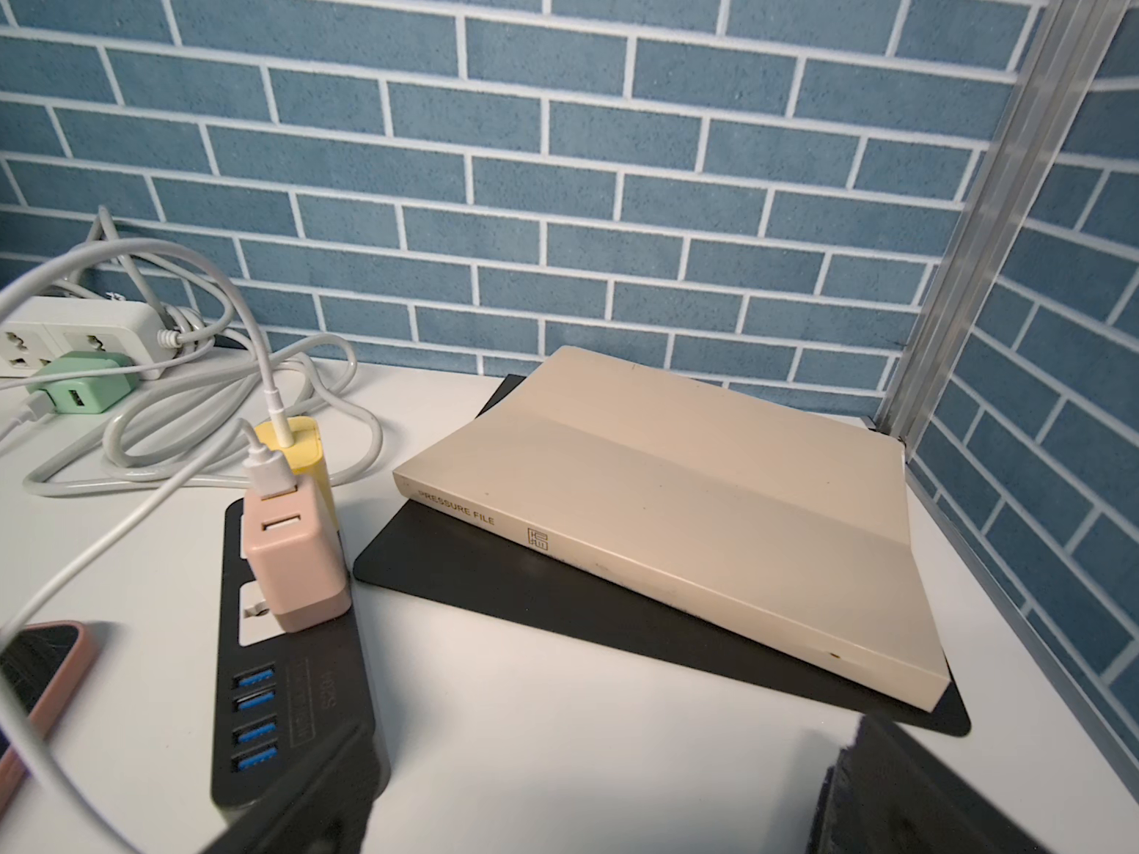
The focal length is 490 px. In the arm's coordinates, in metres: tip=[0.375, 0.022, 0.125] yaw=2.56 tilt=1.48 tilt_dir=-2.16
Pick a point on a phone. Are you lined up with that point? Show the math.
Phone: pixel (59, 650)
Where the gripper would land if it went straight down: below the picture
Error right in the picture ≈ -0.222 m
Error up in the picture ≈ 0.081 m
Picture right, in the arm's axes = (cos(yaw), sin(yaw)) = (cos(2.56), sin(2.56)) = (-0.836, 0.549)
Picture up, in the arm's axes = (-sin(yaw), cos(yaw)) = (-0.549, -0.836)
Move = error right × picture right + error up × picture up = -0.222 × (-0.836, 0.549) + 0.081 × (-0.549, -0.836) = (0.141, -0.190) m
Target = tip + move = (0.375, 0.022) + (0.141, -0.190) = (0.516, -0.168) m
Length of the move = √(0.141² + (-0.190)²) = 0.237 m
Lined up (within 0.02 m)? 0.237 ≥ 0.02, so no
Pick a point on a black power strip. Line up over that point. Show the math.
Black power strip: pixel (294, 687)
Where the gripper would land if it went straight down: below the picture
Error right in the picture ≈ -0.108 m
Error up in the picture ≈ 0.059 m
Picture right, in the arm's axes = (cos(yaw), sin(yaw)) = (cos(2.56), sin(2.56)) = (-0.836, 0.549)
Picture up, in the arm's axes = (-sin(yaw), cos(yaw)) = (-0.549, -0.836)
Move = error right × picture right + error up × picture up = -0.108 × (-0.836, 0.549) + 0.059 × (-0.549, -0.836) = (0.058, -0.109) m
Target = tip + move = (0.375, 0.022) + (0.058, -0.109) = (0.433, -0.087) m
Length of the move = √(0.058² + (-0.109)²) = 0.123 m
Already lined up (within 0.02 m)? 0.123 ≥ 0.02, so no
